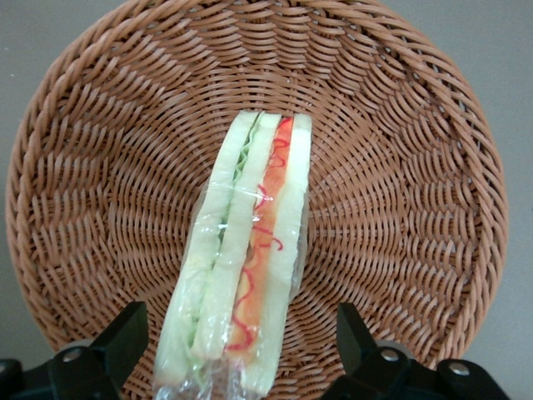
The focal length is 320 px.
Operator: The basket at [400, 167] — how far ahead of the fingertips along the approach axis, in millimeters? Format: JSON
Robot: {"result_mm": 69}
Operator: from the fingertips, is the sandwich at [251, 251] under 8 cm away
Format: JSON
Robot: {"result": true}
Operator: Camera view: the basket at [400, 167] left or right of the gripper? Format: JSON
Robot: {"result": "right"}
